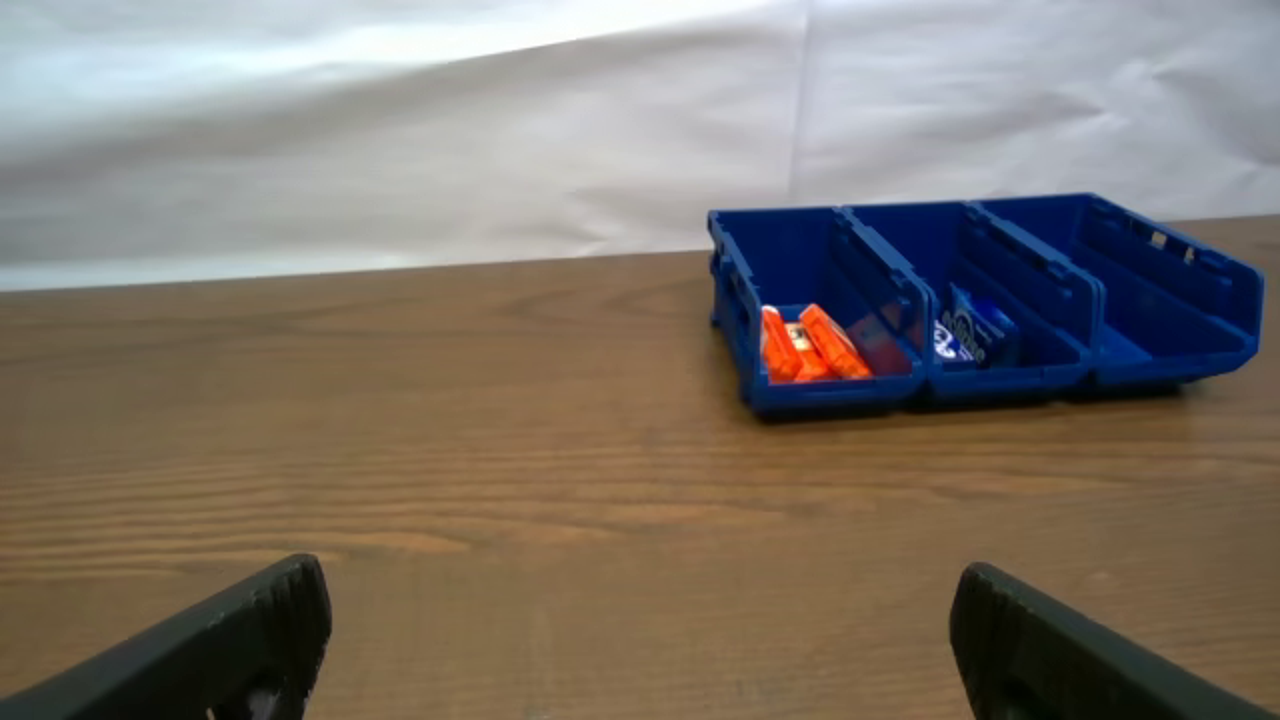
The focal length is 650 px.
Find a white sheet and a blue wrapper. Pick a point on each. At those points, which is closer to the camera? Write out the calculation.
White sheet: at (247, 139), depth ≈ 53.4 cm
Blue wrapper: at (985, 331), depth ≈ 41.1 cm
Comparison: 41.1 < 53.4
Closer to the camera: blue wrapper
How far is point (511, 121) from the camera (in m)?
0.543
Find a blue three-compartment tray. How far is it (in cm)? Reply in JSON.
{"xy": [1131, 303], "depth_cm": 44.3}
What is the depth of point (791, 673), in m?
0.258
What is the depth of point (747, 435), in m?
0.386
